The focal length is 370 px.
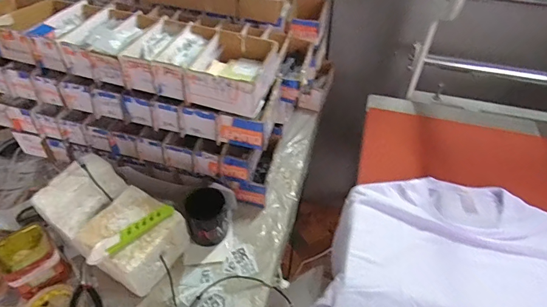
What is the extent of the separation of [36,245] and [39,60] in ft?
1.205

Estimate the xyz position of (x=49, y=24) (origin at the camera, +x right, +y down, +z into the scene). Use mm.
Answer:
(-461, -266, 759)

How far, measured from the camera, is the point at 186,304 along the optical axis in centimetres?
66.9

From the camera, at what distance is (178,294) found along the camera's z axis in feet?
2.264

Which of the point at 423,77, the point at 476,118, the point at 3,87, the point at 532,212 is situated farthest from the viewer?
the point at 423,77

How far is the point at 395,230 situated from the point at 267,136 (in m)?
0.297

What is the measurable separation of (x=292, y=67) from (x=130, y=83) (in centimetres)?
39.2

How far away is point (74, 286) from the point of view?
0.695m

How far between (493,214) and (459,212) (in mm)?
61

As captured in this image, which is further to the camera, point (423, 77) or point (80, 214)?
point (423, 77)

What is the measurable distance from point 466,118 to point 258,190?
0.589m

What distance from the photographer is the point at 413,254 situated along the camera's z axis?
2.030 ft

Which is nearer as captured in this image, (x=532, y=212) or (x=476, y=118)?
(x=532, y=212)

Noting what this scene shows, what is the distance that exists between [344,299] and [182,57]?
1.715 feet

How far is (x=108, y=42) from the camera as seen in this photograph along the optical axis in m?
0.706

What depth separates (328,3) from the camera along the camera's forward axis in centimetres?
103.1

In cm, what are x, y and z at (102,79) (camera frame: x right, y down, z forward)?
(-33.9, -14.6, 73.1)

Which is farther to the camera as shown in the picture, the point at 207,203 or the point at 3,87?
the point at 3,87

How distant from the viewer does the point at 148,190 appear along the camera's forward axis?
2.738 ft

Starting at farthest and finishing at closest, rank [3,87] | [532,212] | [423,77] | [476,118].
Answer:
[423,77] > [476,118] > [3,87] > [532,212]

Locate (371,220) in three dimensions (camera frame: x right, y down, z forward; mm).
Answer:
(177, 121, 663)

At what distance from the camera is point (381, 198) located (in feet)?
2.268

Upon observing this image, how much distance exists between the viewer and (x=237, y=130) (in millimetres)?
719
